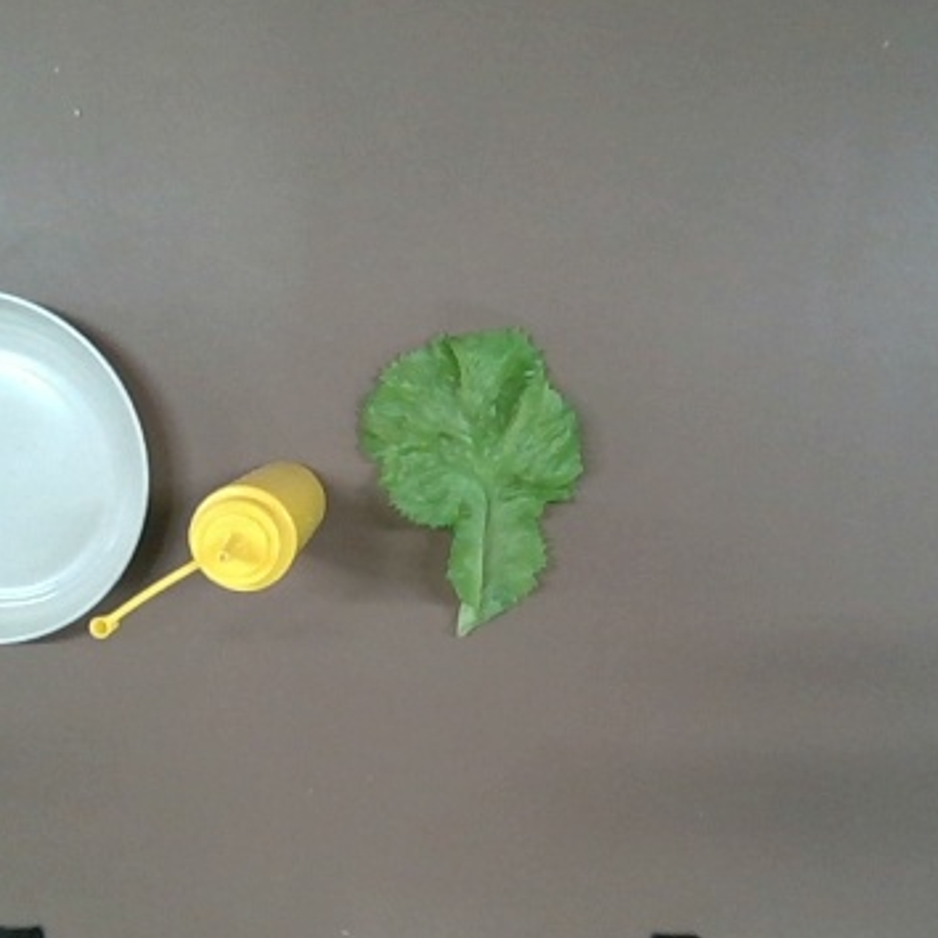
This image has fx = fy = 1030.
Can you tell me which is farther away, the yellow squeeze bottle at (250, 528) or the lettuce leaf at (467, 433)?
lettuce leaf
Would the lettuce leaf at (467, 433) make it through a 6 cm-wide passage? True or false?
False.
